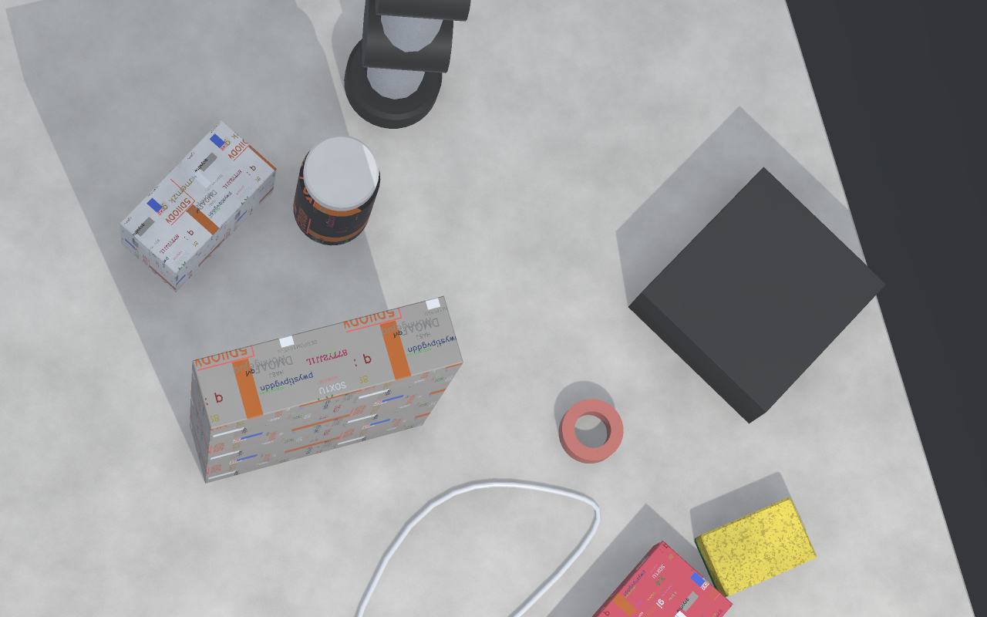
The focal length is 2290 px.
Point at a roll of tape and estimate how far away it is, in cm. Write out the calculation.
Position in the image: (608, 419)
Opposite edges: (568, 454), (614, 408)
Size in the image = √((614 − 568)² + (454 − 408)²) = 65 px
Physical size ≈ 5.7 cm
Distance = focal length × physical size ÷ size in the image = 2290 × 5.7 ÷ 65 = 200.8 cm
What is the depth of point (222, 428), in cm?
167.5
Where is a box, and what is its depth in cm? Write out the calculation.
Position in the image: (197, 205)
Opposite edges: (143, 262), (252, 148)
Size in the image = √((252 − 143)² + (262 − 148)²) = 158 px
Physical size ≈ 13.4 cm
Distance = focal length × physical size ÷ size in the image = 2290 × 13.4 ÷ 158 = 194.2 cm
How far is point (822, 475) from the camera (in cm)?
201.6
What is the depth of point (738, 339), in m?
1.967
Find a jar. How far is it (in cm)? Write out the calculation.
Position in the image: (336, 190)
Opposite edges: (298, 177), (373, 202)
Size in the image = √((373 − 298)² + (202 − 177)²) = 79 px
Physical size ≈ 6.6 cm
Distance = focal length × physical size ÷ size in the image = 2290 × 6.6 ÷ 79 = 191.3 cm
